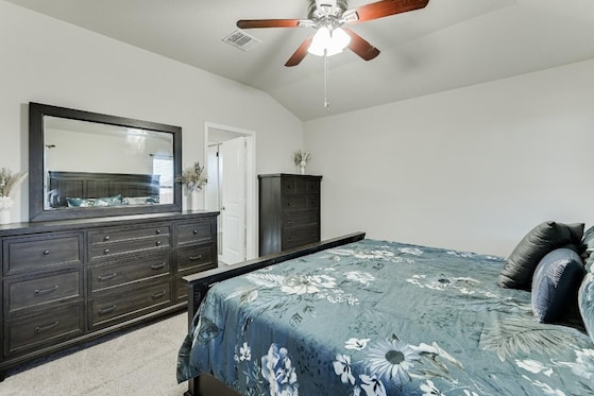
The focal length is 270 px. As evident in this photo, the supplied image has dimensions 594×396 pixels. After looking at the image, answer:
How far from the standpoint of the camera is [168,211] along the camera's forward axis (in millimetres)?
3183

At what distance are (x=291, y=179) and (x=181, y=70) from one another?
2100mm

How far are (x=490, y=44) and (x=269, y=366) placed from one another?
134 inches

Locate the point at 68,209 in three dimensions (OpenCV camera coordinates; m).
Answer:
(-2.13, 0.10, 2.50)

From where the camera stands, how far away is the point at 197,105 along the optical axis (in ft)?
11.5

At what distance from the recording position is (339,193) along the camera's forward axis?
4.64 metres

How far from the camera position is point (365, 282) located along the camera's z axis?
1686 mm

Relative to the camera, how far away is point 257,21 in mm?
1948

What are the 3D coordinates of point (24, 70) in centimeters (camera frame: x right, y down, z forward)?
(-236, -111, 227)

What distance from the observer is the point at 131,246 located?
2528mm

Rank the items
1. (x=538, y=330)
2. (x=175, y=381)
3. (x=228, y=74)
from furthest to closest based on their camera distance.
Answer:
(x=228, y=74) > (x=175, y=381) > (x=538, y=330)

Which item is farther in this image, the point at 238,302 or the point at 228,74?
the point at 228,74

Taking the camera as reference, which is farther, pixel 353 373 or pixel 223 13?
pixel 223 13

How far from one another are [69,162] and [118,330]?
1.63 metres

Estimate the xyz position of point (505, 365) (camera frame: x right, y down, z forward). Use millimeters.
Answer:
(673, 542, 933)

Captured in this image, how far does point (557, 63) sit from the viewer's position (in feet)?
9.23

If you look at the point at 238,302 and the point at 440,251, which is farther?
the point at 440,251

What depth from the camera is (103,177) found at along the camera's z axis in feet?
9.05

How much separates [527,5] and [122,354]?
439 cm

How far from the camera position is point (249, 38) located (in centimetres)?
281

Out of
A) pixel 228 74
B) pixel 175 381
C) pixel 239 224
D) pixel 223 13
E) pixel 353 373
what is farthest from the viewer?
pixel 239 224

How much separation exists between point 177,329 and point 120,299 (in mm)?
588

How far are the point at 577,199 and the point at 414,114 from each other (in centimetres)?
192
